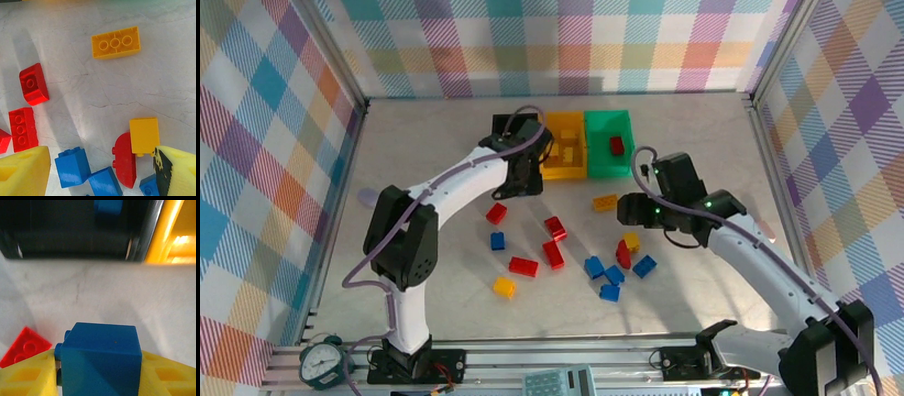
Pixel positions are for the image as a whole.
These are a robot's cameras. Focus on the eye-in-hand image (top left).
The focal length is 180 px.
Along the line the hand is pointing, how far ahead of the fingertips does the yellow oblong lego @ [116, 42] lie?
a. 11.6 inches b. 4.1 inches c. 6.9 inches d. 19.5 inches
c.
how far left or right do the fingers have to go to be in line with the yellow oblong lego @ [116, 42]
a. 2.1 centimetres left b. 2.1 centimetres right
b.
